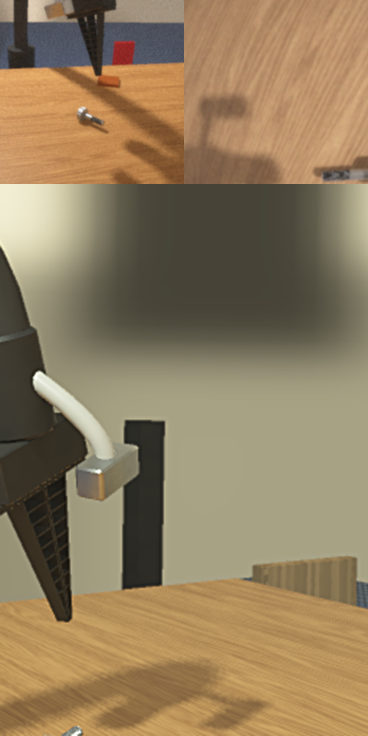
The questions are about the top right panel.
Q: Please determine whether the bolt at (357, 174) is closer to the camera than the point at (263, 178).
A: Yes.
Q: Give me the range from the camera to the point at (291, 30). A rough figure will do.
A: 25 cm.
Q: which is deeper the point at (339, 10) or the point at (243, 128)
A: The point at (243, 128).
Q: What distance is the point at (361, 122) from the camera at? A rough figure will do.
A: 20 cm.
